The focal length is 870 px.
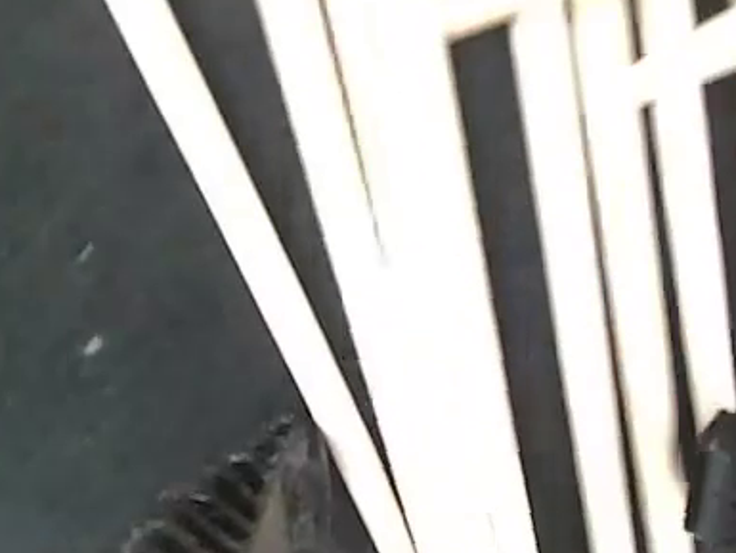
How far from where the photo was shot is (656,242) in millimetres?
119

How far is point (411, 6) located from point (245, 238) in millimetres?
37

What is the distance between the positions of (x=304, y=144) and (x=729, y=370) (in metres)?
0.07

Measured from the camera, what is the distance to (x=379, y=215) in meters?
0.12

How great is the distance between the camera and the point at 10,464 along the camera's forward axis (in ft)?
0.43

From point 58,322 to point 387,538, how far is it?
0.06 metres

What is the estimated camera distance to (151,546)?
0.323ft

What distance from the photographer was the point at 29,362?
0.407 feet

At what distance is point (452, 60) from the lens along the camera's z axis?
11.0cm

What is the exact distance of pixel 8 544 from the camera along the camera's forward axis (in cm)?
13.5

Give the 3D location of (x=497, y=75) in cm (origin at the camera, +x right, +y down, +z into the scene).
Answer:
(1.7, -2.5, 11.1)

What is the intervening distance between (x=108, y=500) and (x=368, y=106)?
0.07 m

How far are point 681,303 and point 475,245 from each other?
0.101 ft

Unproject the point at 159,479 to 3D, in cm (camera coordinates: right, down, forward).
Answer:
(-3.2, 3.1, 13.2)

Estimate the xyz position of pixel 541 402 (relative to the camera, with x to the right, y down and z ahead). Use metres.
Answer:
(0.026, 0.019, 0.129)

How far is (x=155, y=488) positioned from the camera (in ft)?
0.43

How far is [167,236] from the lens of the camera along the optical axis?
0.386ft
